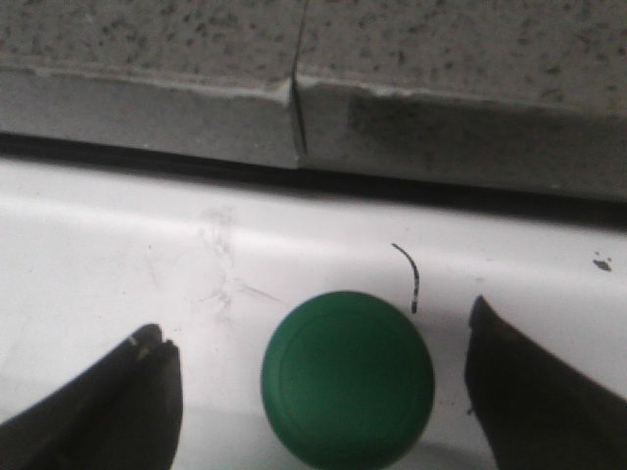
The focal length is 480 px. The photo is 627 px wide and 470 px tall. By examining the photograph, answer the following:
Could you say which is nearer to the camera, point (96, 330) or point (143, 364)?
point (143, 364)

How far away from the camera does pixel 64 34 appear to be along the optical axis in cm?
11.1

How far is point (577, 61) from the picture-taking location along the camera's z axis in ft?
0.335

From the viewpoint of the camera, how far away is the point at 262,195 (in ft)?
0.648

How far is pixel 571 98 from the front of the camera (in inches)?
3.95

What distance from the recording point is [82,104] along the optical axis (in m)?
0.124

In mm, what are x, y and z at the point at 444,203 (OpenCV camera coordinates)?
(53, -8, 193)

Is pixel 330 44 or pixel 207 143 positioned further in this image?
pixel 207 143

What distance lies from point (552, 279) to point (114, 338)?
16.6cm

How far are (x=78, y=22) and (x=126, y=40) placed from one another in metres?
0.013

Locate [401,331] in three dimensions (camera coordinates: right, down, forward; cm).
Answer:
(2.0, 2.4, 10.7)

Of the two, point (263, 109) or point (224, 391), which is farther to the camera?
point (224, 391)

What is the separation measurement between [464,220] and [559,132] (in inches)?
3.32

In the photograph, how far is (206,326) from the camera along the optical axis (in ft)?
0.605

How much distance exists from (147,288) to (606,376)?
172mm

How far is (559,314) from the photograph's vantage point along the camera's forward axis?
7.00 inches

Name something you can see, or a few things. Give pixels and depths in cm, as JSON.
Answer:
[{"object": "green cap", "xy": [347, 381], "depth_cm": 10.4}]

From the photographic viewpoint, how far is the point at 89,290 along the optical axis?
0.190 meters
